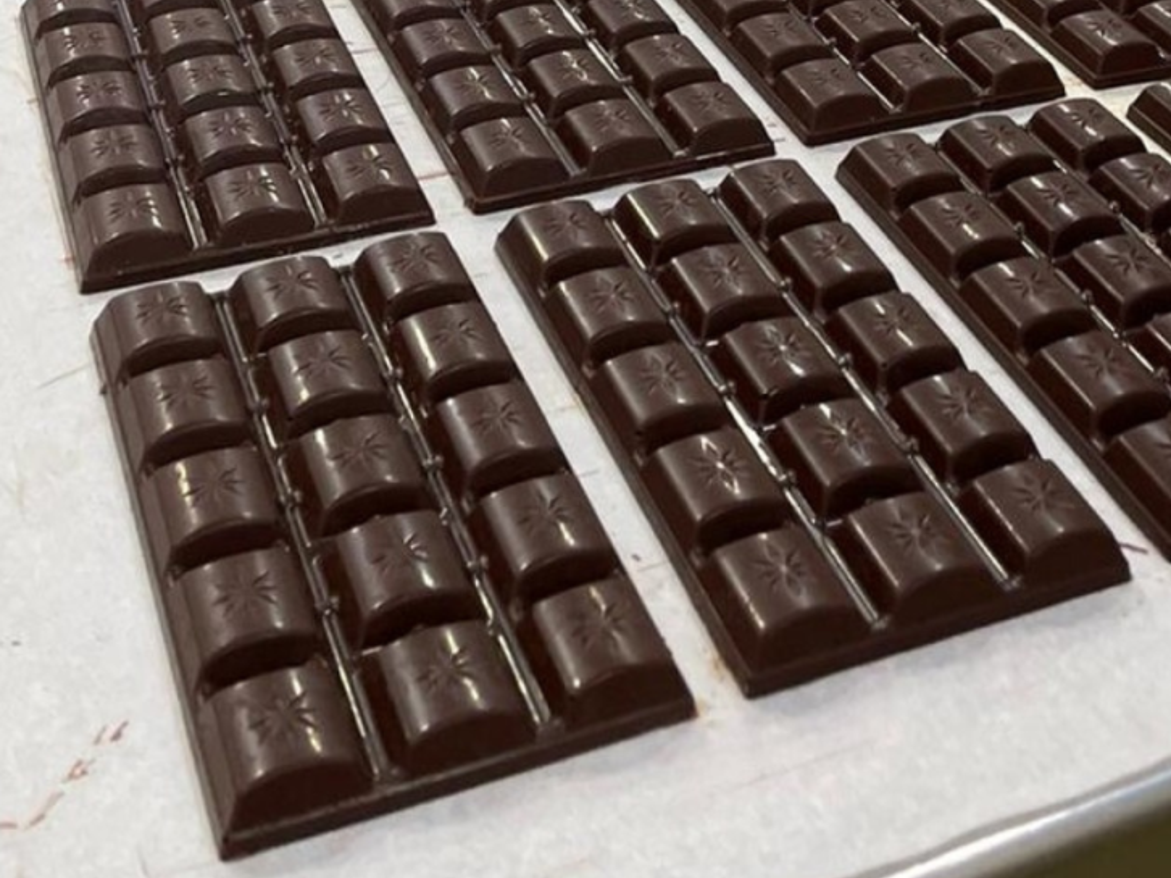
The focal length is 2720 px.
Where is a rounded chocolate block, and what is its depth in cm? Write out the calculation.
Location: (279, 748)
Endpoints: (208, 783), (350, 712)
Apparent size = √((350 - 208)² + (783 - 712)²) = 159 px
Real size ≈ 2.3 cm
Depth = focal length × real size / apparent size = 2720 × 2.3 / 159 = 39.3 cm
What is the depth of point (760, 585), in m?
0.419
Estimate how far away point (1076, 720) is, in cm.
41.0
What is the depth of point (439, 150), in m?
0.547
